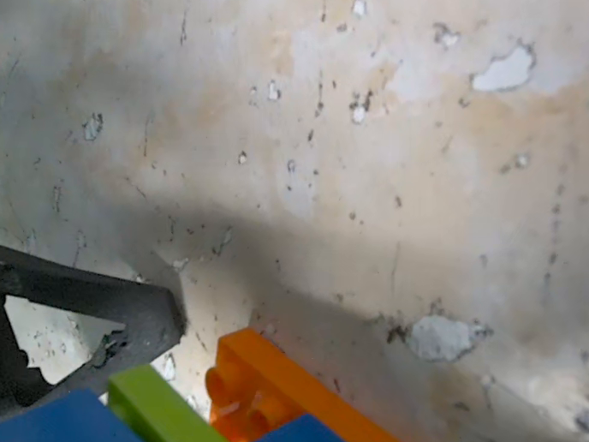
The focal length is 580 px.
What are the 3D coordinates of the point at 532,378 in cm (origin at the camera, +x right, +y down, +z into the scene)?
(4.0, 2.4, 9.3)

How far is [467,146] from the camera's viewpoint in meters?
0.096

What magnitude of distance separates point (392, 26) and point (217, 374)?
0.078 m

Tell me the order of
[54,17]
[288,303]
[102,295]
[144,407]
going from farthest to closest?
[54,17] > [102,295] > [288,303] > [144,407]

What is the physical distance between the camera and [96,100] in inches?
7.22

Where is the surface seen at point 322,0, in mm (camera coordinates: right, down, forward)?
(6, -40, 115)

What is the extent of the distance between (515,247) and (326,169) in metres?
0.042

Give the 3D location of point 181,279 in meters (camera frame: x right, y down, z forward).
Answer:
(-0.031, 0.016, 0.164)

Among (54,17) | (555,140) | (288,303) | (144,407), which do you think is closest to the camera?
(555,140)

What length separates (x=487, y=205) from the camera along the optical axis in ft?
0.312

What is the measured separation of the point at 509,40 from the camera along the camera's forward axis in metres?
0.089

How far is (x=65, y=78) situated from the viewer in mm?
197

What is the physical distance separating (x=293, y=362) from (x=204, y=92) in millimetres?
65

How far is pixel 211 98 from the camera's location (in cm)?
14.3

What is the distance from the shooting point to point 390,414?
0.378 ft

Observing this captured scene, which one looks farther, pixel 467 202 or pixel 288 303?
pixel 288 303

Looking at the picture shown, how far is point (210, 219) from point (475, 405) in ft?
0.260

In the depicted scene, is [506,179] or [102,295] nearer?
[506,179]

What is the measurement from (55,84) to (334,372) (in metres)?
0.140

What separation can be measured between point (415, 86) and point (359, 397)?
61 millimetres

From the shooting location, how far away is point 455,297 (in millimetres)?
101

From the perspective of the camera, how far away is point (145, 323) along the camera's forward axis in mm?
154

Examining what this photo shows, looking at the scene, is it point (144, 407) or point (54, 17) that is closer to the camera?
point (144, 407)
